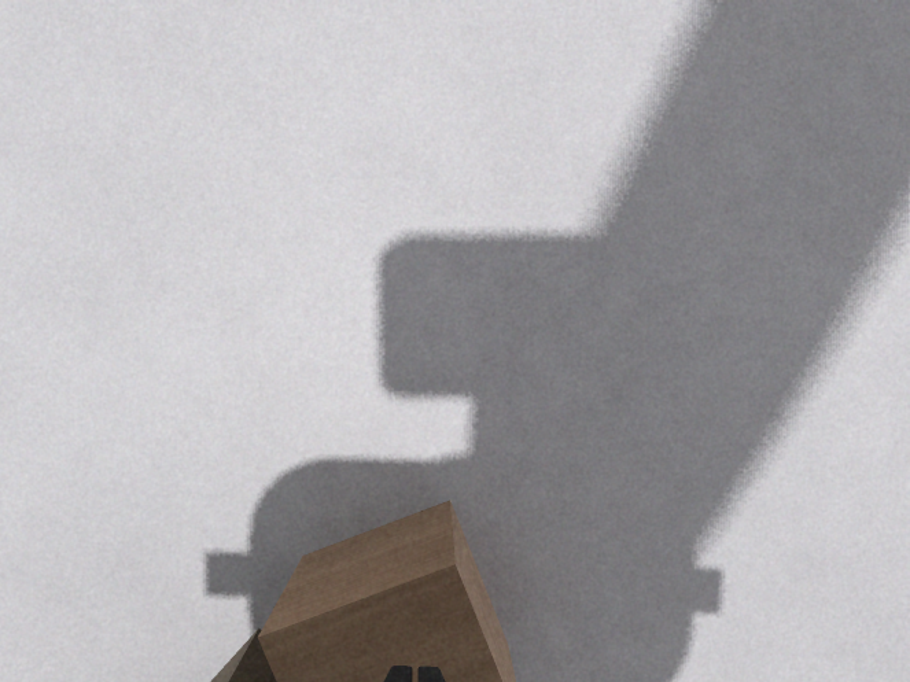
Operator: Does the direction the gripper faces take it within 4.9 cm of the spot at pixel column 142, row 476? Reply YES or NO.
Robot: NO.
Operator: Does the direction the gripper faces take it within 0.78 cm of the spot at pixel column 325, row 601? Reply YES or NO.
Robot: NO.
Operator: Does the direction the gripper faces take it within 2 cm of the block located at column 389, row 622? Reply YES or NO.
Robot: YES.
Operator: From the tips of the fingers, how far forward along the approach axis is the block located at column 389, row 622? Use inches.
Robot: Around 0.3 in.
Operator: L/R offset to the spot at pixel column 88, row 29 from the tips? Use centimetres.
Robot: Left 7.7 cm.
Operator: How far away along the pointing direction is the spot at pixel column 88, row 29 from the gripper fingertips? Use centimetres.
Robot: Around 5.0 cm.
